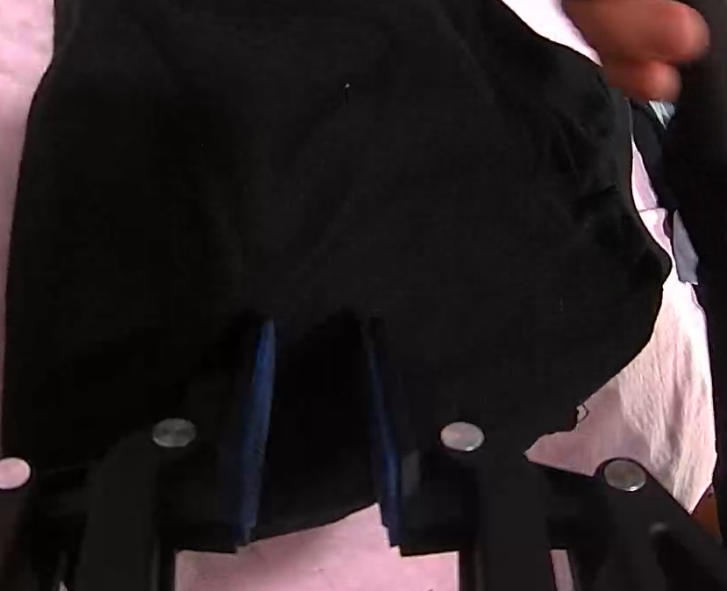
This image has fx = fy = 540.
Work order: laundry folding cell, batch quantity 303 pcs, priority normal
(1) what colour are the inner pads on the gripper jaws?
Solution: blue
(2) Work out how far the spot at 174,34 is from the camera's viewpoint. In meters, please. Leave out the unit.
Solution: 0.118
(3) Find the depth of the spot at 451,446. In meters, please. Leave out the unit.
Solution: 0.082
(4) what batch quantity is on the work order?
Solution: 303 pcs
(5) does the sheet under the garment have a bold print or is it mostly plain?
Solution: It looks mostly plain, with some creases on the right side.
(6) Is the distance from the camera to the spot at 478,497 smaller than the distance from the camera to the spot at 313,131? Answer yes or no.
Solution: yes
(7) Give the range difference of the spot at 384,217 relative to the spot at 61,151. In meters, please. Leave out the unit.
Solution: 0.052
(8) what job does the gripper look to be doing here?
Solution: handling or folding a garment
